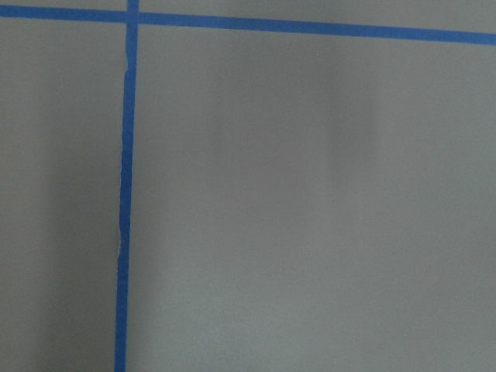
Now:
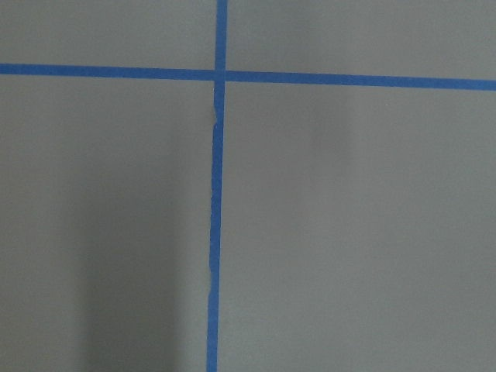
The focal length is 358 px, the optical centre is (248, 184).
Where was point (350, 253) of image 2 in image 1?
[272, 215]
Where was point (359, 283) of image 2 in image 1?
[281, 248]
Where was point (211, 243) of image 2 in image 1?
[121, 202]
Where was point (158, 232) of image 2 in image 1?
[63, 188]
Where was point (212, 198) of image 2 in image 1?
[123, 153]
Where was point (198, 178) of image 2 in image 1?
[108, 131]
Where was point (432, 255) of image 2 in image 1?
[361, 220]
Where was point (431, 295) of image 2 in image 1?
[359, 263]
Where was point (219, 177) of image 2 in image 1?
[131, 130]
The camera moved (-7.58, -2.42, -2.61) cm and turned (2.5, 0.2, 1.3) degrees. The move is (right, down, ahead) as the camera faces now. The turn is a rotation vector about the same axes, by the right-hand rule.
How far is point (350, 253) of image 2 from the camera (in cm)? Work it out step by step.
Match in image 1: (272, 215)
Lens distortion: small
Without the rotation = (272, 215) rotated by (-2.5, -0.2, -1.3) degrees = (272, 230)
Parallax in x = 272 - 350 = -78 px
Pixels from centre = 272 - 248 = 24 px
Depth = (focal length × move right - pixels from centre × move ahead) / parallax = (358 × (-7.58) - 24 × (-2.61)) / (-78) = (-2713.64 - (-62.64)) / (-78) = -2651 / (-78) = 34.0 cm
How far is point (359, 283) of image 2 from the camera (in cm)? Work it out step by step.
Match in image 1: (281, 248)
Lens distortion: small
Without the rotation = (281, 248) rotated by (-2.5, -0.2, -1.3) degrees = (282, 263)
Parallax in x = 282 - 359 = -77 px
Pixels from centre = 282 - 248 = 34 px
Depth = (focal length × move right - pixels from centre × move ahead) / parallax = (358 × (-7.58) - 34 × (-2.61)) / (-77) = (-2713.64 - (-88.74)) / (-77) = -2624.9 / (-77) = 34.1 cm
